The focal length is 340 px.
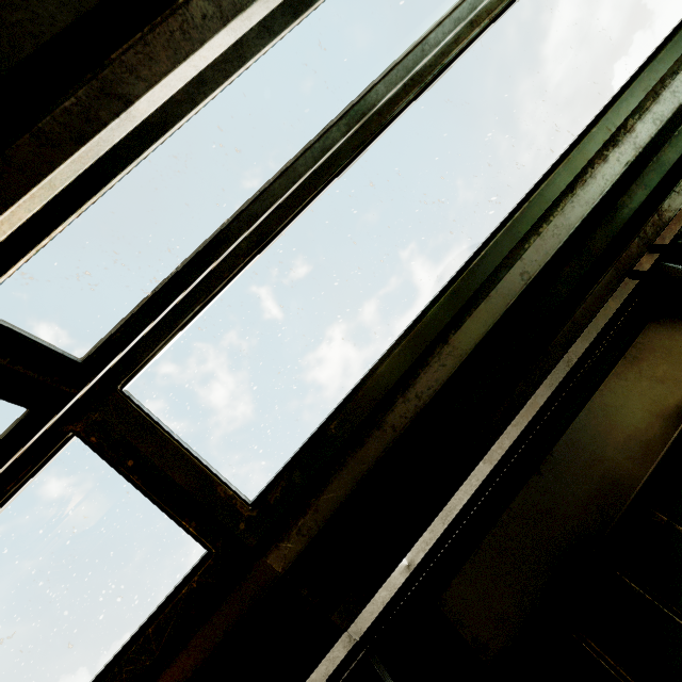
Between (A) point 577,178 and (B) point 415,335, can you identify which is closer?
(B) point 415,335

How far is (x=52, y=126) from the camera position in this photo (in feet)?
2.66

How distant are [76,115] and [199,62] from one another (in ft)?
1.14

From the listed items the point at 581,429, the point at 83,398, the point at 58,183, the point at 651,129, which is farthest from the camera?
the point at 651,129

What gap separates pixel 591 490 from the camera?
1.13 metres

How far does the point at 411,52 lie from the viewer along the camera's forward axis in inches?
51.0

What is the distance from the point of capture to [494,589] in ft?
3.60

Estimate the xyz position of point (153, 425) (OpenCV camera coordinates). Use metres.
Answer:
(-0.62, 0.28, 1.13)

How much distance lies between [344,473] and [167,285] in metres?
0.88

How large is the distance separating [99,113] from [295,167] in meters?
0.57

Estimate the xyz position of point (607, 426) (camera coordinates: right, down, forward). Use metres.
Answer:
(0.94, 0.30, 1.20)

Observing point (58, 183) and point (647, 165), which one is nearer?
point (58, 183)

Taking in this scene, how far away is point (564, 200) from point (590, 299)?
415 millimetres

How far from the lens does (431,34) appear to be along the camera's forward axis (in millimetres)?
1311

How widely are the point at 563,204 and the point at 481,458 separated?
107cm

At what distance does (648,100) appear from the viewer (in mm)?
1468

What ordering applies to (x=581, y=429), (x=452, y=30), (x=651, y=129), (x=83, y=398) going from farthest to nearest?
(x=651, y=129) → (x=452, y=30) → (x=581, y=429) → (x=83, y=398)

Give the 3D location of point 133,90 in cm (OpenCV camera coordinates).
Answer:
(-53, -64, 87)

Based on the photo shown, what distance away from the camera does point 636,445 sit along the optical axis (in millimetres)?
1139

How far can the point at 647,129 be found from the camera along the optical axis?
1.46 metres

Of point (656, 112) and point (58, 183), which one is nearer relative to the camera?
point (58, 183)

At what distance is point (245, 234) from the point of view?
47.6 inches

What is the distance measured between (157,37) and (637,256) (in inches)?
71.5
